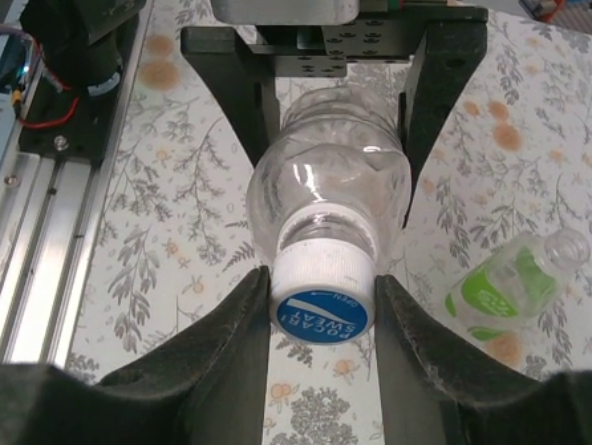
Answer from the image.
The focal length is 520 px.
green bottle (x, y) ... (509, 282)
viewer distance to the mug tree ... mug tree not found
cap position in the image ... (320, 287)
